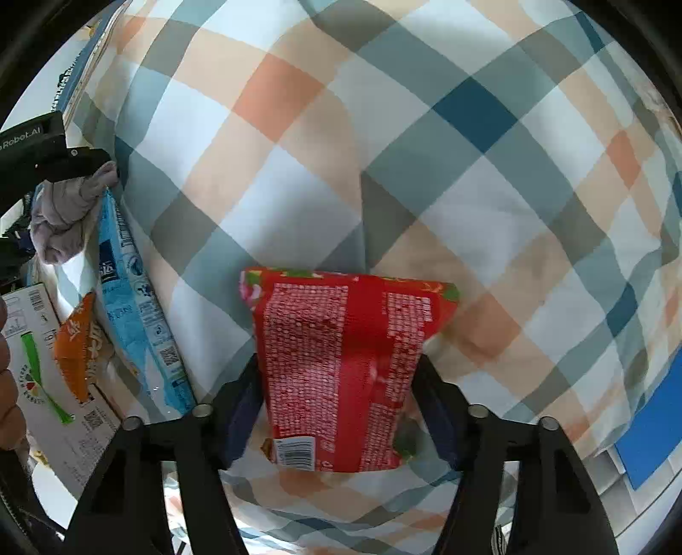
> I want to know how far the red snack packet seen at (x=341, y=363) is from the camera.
Roughly 83mm
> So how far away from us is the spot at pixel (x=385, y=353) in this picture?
Roughly 81mm
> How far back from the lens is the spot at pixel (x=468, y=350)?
Roughly 95mm
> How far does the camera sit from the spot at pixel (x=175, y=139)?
Roughly 76mm
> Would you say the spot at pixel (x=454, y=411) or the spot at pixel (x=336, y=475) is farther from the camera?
The spot at pixel (x=336, y=475)
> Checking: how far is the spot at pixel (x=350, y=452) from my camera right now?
Roughly 99mm
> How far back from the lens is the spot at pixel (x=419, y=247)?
Roughly 86mm
